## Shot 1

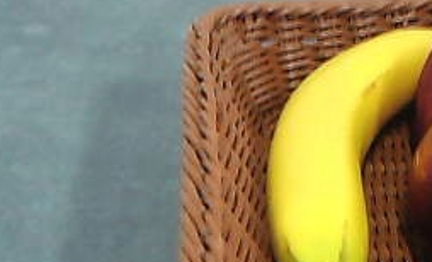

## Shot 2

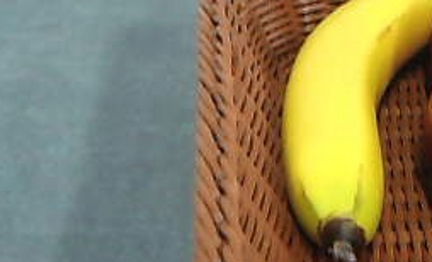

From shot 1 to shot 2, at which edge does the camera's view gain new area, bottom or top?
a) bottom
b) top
a)
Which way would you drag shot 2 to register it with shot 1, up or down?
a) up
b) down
b)
